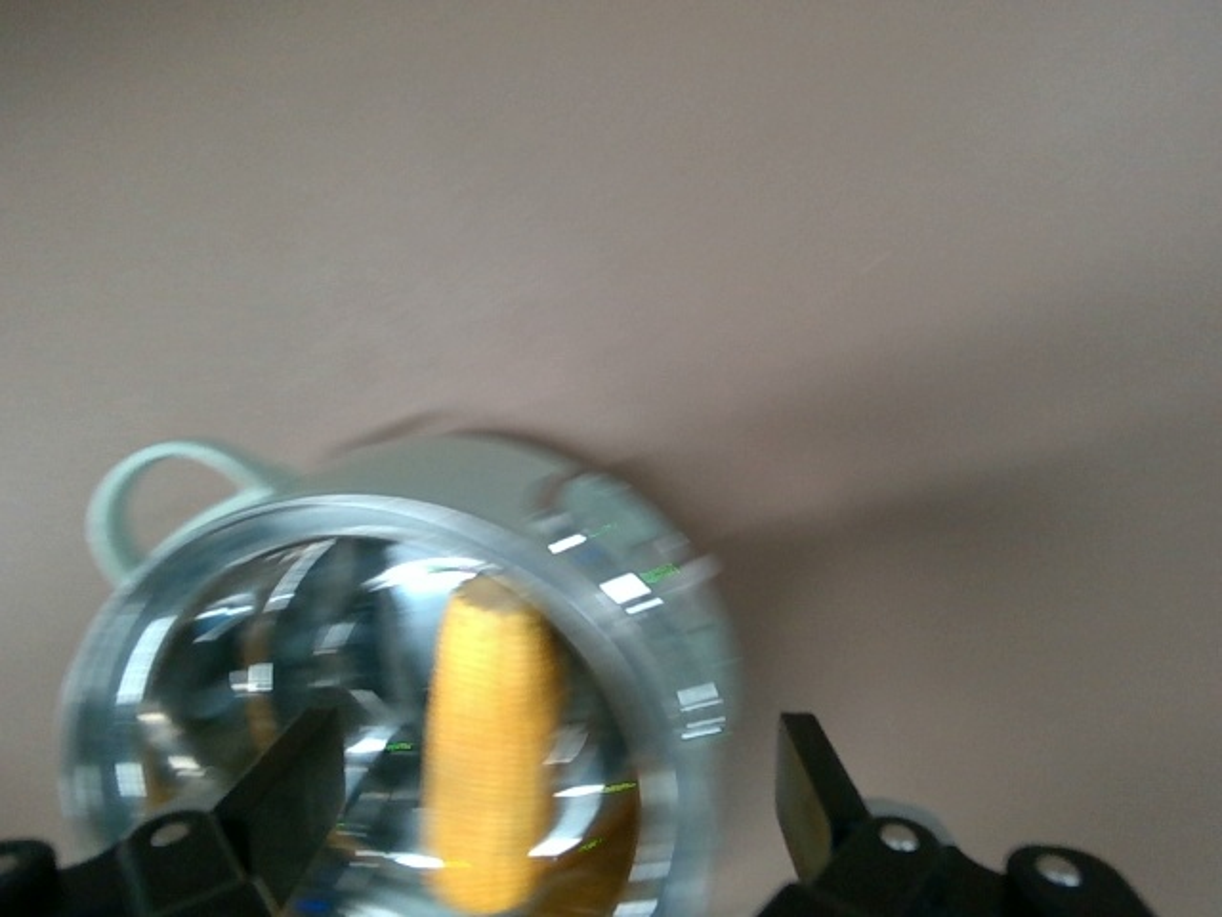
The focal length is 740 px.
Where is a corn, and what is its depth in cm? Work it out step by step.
Position in the image: (489, 738)
Edge pixels: (425, 740), (551, 753)
Span in pixels = √((551 - 425)² + (753 - 740)²) = 127 px
True span ≈ 4.7 cm
Distance = focal length × true span / span in pixels = 740 × 4.7 / 127 = 27.4 cm
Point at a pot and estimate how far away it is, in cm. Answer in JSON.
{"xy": [657, 604], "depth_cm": 27.3}
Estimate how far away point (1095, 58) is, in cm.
31.2
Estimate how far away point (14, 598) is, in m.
0.417
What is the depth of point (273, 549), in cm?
25.8
